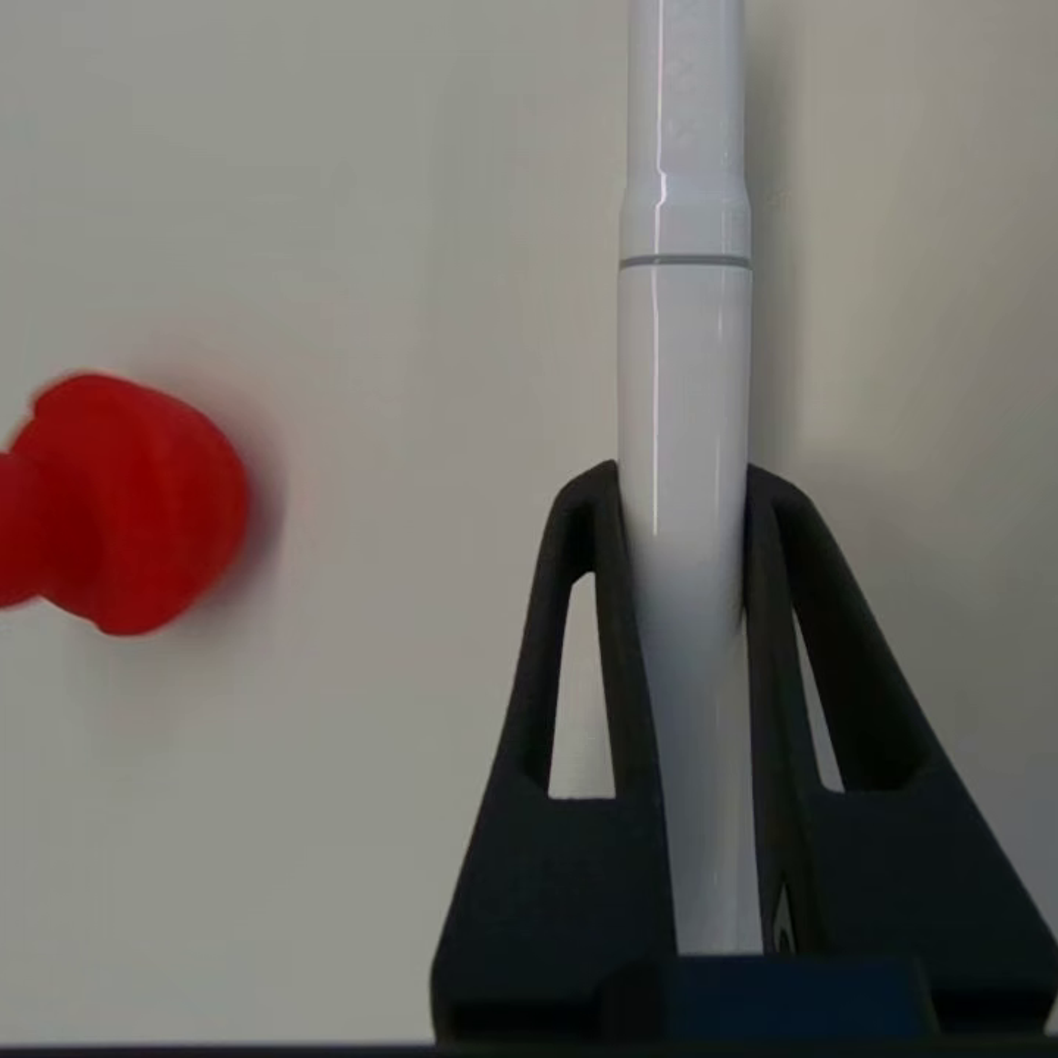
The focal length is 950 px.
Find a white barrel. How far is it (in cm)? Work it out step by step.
Location: (685, 443)
Edge pixels: (620, 477), (745, 476)
Span in the image = sqrt((745 - 620)^2 + (477 - 476)^2) = 125 px
Physical span ≈ 1.6 cm
Distance = focal length * physical span / span in the image = 950 * 1.6 / 125 = 12.2 cm
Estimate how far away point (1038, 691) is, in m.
0.14
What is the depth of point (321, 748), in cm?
19.1
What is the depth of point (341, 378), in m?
0.17
